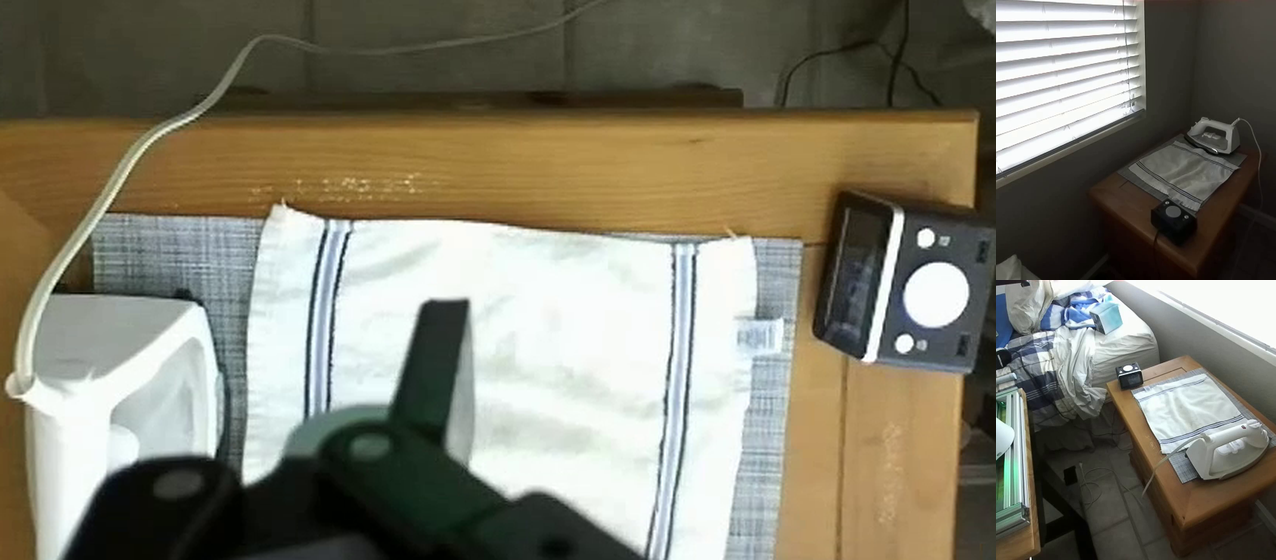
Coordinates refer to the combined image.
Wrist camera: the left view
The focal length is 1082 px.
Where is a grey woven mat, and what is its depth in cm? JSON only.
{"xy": [196, 251], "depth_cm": 66.8}
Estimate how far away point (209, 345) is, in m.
0.652
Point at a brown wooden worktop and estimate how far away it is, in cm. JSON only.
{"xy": [527, 163], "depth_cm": 67.4}
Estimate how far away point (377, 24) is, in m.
1.341
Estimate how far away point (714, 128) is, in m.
0.679
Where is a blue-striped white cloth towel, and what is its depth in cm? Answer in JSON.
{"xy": [569, 380], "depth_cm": 69.5}
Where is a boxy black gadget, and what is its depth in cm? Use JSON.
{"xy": [969, 237], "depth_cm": 64.3}
